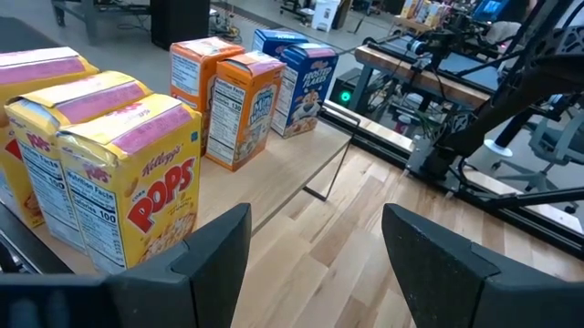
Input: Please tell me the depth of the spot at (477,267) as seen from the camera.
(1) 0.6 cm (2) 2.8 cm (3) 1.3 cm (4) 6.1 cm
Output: (4)
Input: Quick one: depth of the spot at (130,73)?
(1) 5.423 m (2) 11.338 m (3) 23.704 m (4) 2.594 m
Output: (4)
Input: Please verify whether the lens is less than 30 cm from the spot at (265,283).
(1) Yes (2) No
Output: (2)
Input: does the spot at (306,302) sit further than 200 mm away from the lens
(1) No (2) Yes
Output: (2)
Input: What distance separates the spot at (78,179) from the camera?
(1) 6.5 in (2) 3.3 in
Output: (1)
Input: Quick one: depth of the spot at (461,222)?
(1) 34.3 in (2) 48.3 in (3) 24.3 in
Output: (3)
